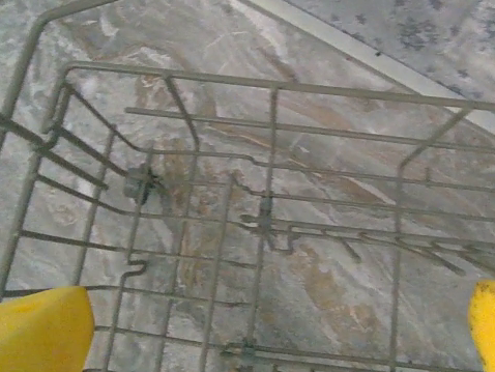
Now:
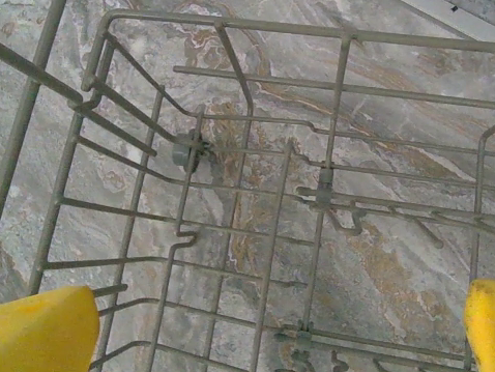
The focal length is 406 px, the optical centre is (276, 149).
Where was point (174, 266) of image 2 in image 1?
[125, 294]
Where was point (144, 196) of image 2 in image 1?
[95, 228]
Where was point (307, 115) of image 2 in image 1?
[249, 149]
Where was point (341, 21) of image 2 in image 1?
[279, 64]
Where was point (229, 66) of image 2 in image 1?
[177, 106]
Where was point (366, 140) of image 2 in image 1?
[303, 171]
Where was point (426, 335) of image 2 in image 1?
[359, 345]
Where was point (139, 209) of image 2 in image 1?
[91, 240]
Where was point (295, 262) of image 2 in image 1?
[240, 285]
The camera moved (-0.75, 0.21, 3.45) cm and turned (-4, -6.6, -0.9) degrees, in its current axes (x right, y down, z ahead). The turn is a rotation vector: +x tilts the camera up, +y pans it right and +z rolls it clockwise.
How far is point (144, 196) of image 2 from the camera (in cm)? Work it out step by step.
Same point in image 1: (95, 228)
Lens distortion: small
Corrected for the turn = (95, 228) rotated by (4, 6.6, 0.9) degrees = (149, 194)
Parallax in x = 149 − 144 = 5 px, too small to triangulate
Depth by eye ≈ 34.7 cm
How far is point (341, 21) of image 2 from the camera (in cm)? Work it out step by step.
Same point in image 1: (279, 64)
Lens distortion: small
Corrected for the turn = (279, 64) rotated by (4, 6.6, 0.9) degrees = (328, 34)
Parallax in x = 328 − 341 = -13 px
Pixels from centre = 328 − 276 = 52 px
Depth = (focal length × move right − pixels from centre × move ahead) / parallax = (406 × (-0.75) − 52 × 3.45) / (-13) = (-304.5 − 179.4) / (-13) = -483.9 / (-13) = 37.2 cm
